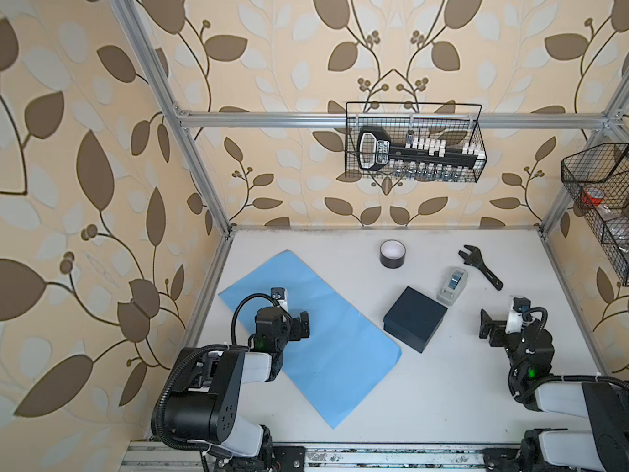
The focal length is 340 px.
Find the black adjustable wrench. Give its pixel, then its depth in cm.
(474, 258), 112.7 cm
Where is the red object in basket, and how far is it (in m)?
(590, 198), 0.815 m
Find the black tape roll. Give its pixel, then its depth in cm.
(392, 251), 114.5 cm
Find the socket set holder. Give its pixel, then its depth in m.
(419, 158), 0.858 m
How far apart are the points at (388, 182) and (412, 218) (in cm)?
18.9
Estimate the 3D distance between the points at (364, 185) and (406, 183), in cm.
13.9
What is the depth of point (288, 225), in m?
1.259
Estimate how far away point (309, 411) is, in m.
0.840
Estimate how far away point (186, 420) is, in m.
0.444
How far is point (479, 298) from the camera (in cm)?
104.7
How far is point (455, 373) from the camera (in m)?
0.893
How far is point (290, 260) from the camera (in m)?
1.149
